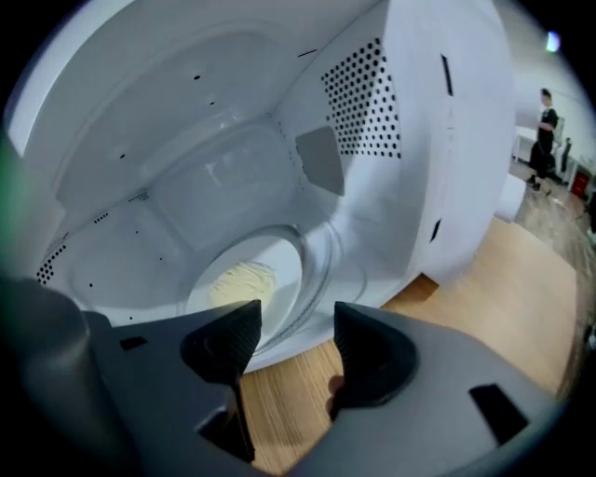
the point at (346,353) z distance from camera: 70 mm.
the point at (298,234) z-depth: 199 mm.
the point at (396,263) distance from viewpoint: 116 mm.
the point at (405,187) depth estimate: 79 mm.
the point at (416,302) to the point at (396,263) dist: 63 mm.
